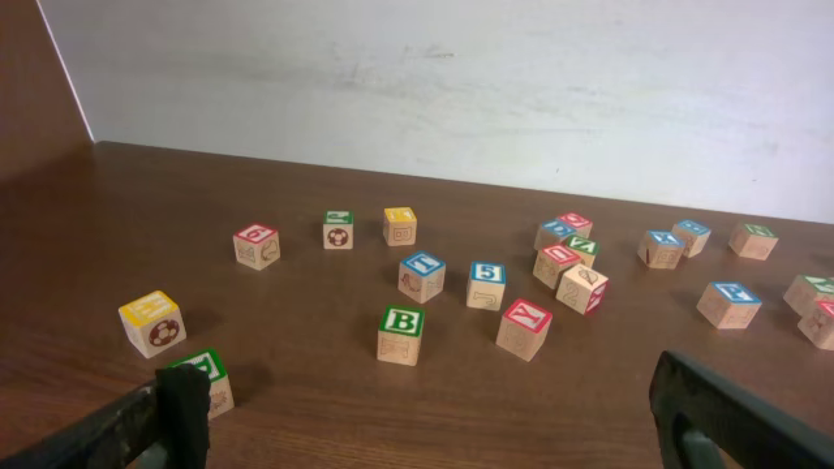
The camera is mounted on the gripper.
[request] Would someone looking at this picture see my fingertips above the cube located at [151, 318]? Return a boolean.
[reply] False.
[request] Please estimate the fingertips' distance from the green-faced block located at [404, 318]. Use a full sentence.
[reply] The distance from the fingertips to the green-faced block located at [404, 318] is 9 inches.
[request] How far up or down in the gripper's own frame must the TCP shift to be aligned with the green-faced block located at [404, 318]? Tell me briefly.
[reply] The gripper should go 5 inches down.
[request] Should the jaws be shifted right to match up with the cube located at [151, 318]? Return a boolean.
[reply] False
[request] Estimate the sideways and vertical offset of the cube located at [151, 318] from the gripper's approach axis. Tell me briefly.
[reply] Move the gripper 7 inches left and 4 inches down.
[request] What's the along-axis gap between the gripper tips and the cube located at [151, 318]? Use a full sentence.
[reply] To be level with the cube located at [151, 318], the gripper must still advance 7 inches.
